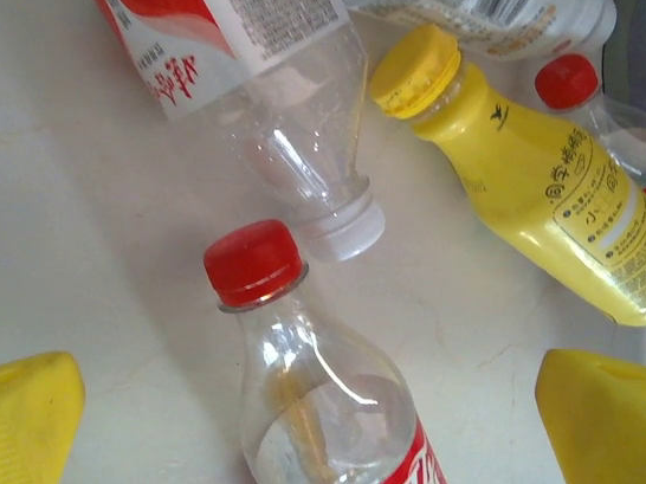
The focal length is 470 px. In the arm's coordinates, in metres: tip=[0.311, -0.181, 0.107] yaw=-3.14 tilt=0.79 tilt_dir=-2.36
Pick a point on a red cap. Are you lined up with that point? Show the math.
Red cap: pixel (254, 262)
Spot straight below the gripper: (163, 315)
Gap right in the image ~ 0.013 m
Gap up in the image ~ 0.021 m
Image right, in the arm's axes = (cos(yaw), sin(yaw)) = (cos(-3.14), sin(-3.14)) = (-1.000, -0.002)
Image up, in the arm's axes = (-sin(yaw), cos(yaw)) = (0.002, -1.000)
Move = gap right * image right + gap up * image up = 0.013 * (-1.000, -0.002) + 0.021 * (0.002, -1.000) = (-0.013, -0.021) m
Target = tip + move = (0.311, -0.181) + (-0.013, -0.021) = (0.298, -0.202) m
Distance to move = sqrt((-0.013)**2 + (-0.021)**2) = 0.025 m
Lined up (within 0.02 m)? 0.025 >= 0.02, so no
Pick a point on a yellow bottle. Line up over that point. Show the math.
Yellow bottle: pixel (543, 185)
Spot straight below the gripper: (163, 315)
Gap right in the image ~ 0.154 m
Gap up in the image ~ 0.051 m
Image right, in the arm's axes = (cos(yaw), sin(yaw)) = (cos(-3.14), sin(-3.14)) = (-1.000, -0.002)
Image up, in the arm's axes = (-sin(yaw), cos(yaw)) = (0.002, -1.000)
Move = gap right * image right + gap up * image up = 0.154 * (-1.000, -0.002) + 0.051 * (0.002, -1.000) = (-0.154, -0.051) m
Target = tip + move = (0.311, -0.181) + (-0.154, -0.051) = (0.157, -0.232) m
Distance to move = sqrt((-0.154)**2 + (-0.051)**2) = 0.162 m
Lined up before the move (within 0.02 m)? 0.162 >= 0.02, so no
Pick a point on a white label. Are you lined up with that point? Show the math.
White label: pixel (210, 0)
Spot straight below the gripper: (163, 315)
Gap right in the image ~ -0.009 m (measured in the arm's xy plane; from this camera angle, the point appears right of the landing spot)
Gap up in the image ~ 0.089 m
Image right, in the arm's axes = (cos(yaw), sin(yaw)) = (cos(-3.14), sin(-3.14)) = (-1.000, -0.002)
Image up, in the arm's axes = (-sin(yaw), cos(yaw)) = (0.002, -1.000)
Move = gap right * image right + gap up * image up = -0.009 * (-1.000, -0.002) + 0.089 * (0.002, -1.000) = (0.009, -0.089) m
Target = tip + move = (0.311, -0.181) + (0.009, -0.089) = (0.320, -0.270) m
Distance to move = sqrt(0.009**2 + (-0.089)**2) = 0.089 m
Lined up (within 0.02 m)? 0.089 >= 0.02, so no
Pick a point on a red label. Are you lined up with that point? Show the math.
Red label: pixel (420, 469)
Spot straight below the gripper: (163, 315)
Gap right in the image ~ 0.066 m
Gap up in the image ~ -0.049 m
Image right, in the arm's axes = (cos(yaw), sin(yaw)) = (cos(-3.14), sin(-3.14)) = (-1.000, -0.002)
Image up, in the arm's axes = (-sin(yaw), cos(yaw)) = (0.002, -1.000)
Move = gap right * image right + gap up * image up = 0.066 * (-1.000, -0.002) + (-0.049) * (0.002, -1.000) = (-0.066, 0.049) m
Target = tip + move = (0.311, -0.181) + (-0.066, 0.049) = (0.245, -0.132) m
Distance to move = sqrt((-0.066)**2 + 0.049**2) = 0.082 m
Lined up (within 0.02 m)? 0.082 >= 0.02, so no
